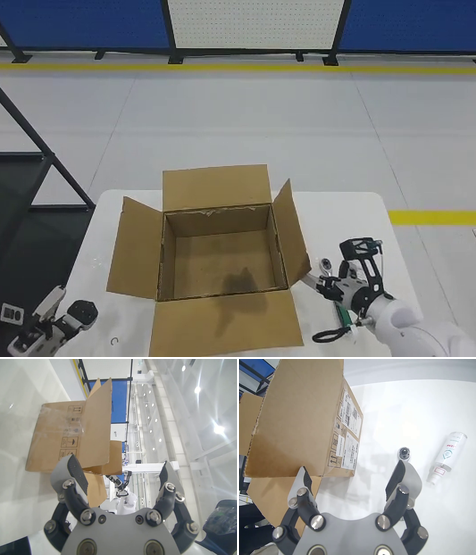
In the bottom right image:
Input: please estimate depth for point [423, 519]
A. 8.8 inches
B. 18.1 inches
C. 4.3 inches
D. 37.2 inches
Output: A
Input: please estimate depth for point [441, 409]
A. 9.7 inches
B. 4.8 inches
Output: A
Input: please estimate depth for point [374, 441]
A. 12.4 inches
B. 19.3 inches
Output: A
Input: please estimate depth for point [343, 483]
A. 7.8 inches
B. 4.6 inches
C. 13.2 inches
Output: C
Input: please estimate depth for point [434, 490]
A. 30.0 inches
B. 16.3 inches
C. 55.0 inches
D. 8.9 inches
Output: D
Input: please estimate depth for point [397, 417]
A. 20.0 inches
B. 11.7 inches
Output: B
